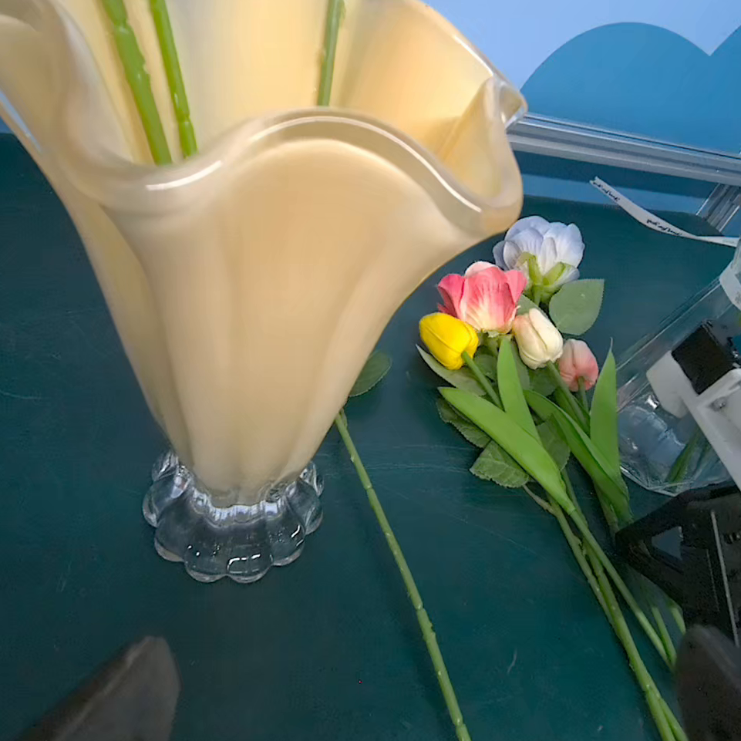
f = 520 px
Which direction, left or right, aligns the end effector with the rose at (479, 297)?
Right, judging by the image.
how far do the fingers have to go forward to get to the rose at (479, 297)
That'd be 295 millimetres.
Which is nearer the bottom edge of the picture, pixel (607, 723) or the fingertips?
Pixel (607, 723) is nearer the bottom of the picture than the fingertips.
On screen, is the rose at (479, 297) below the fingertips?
No.
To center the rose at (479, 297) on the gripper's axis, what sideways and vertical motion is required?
Move the gripper 40 millimetres right and 62 millimetres down.
